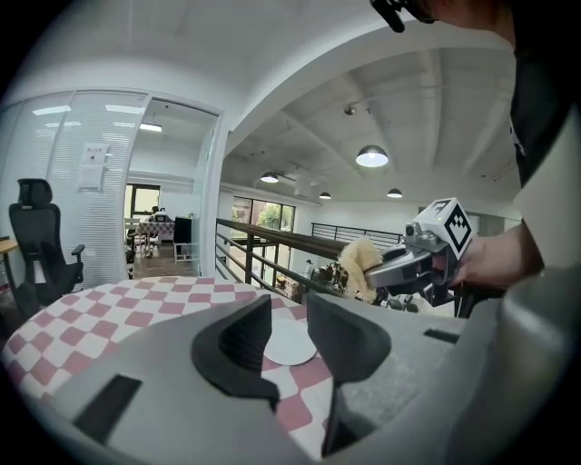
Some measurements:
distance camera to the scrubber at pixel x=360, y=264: 18.0 cm
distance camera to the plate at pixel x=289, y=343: 29.2 cm
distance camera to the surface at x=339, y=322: 7.3 cm
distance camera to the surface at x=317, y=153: 421.4 cm
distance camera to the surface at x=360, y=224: 557.9 cm
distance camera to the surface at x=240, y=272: 436.1 cm
